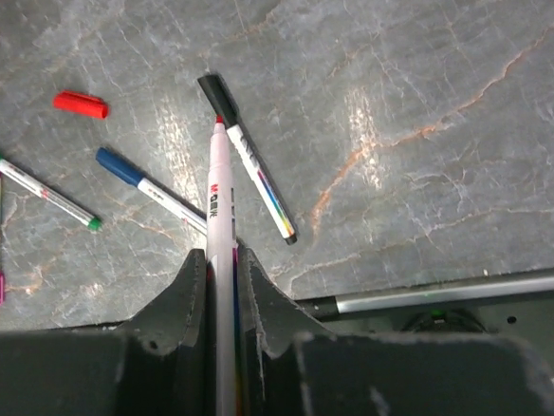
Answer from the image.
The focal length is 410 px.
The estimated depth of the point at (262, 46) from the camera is 28.8 centimeters.
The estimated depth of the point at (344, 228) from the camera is 32.3 centimeters.
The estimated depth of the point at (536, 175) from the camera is 30.1 centimeters.
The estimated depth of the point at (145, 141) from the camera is 31.4 centimeters.
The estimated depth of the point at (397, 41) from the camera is 28.2 centimeters.
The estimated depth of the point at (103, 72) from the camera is 30.0 centimeters.
